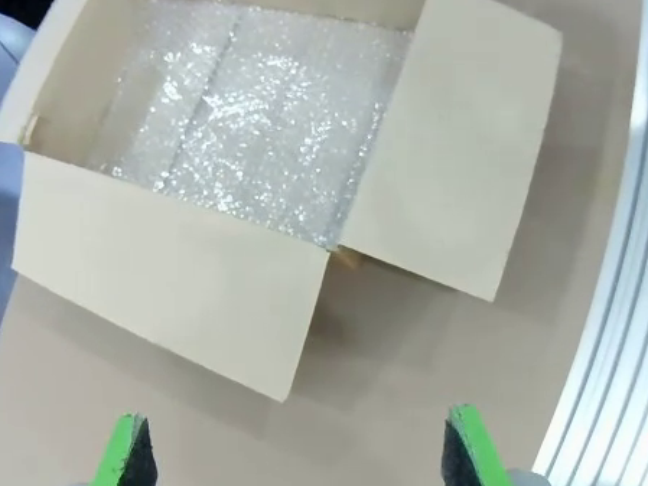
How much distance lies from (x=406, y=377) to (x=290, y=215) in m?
0.180

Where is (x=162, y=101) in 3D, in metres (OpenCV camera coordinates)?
(-0.176, -0.158, 0.544)

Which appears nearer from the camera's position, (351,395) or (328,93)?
(351,395)

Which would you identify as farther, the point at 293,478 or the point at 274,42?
the point at 274,42

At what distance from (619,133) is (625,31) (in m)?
0.125

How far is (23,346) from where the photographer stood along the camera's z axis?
0.544 meters

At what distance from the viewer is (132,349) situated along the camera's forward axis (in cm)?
50.8

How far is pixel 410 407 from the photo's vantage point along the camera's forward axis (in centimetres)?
43.4

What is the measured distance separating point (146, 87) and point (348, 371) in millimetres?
382

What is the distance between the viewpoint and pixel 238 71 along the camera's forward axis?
534 millimetres

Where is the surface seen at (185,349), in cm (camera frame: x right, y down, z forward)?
(-11.7, 9.0, 42.5)

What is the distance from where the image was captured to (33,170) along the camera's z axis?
18.72 inches

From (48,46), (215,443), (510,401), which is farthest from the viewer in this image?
(48,46)

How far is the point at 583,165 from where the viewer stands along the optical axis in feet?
1.447

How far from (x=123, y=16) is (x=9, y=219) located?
5.071 ft

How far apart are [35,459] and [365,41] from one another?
59.5cm

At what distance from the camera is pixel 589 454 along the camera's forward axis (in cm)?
50.5

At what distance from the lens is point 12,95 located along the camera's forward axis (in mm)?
526

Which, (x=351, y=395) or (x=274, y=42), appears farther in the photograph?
(x=274, y=42)

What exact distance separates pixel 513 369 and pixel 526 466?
86 millimetres

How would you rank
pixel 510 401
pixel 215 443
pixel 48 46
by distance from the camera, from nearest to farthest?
pixel 510 401
pixel 215 443
pixel 48 46

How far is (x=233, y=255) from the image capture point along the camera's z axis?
1.326 feet

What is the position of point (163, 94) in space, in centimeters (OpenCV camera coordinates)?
(-17.5, -16.7, 54.5)
